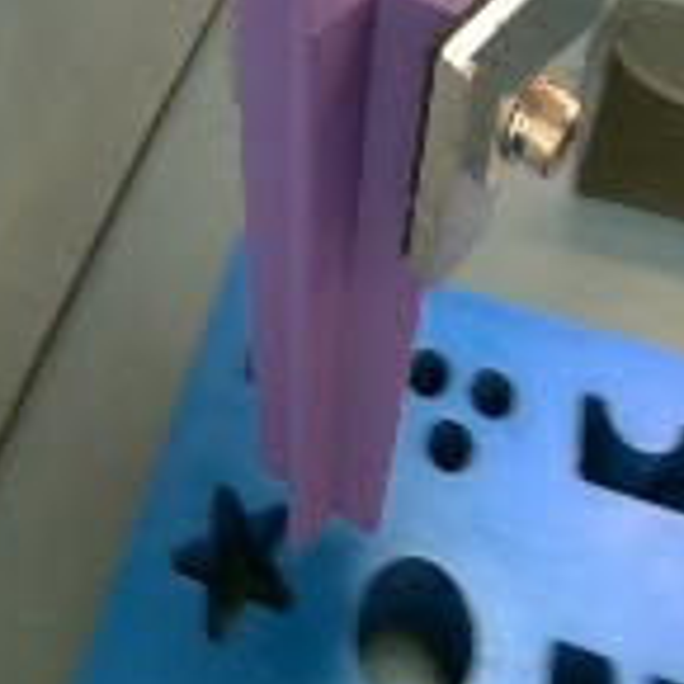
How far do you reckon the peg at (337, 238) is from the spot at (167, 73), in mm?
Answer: 353 mm
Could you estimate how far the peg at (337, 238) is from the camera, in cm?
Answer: 15.0 cm
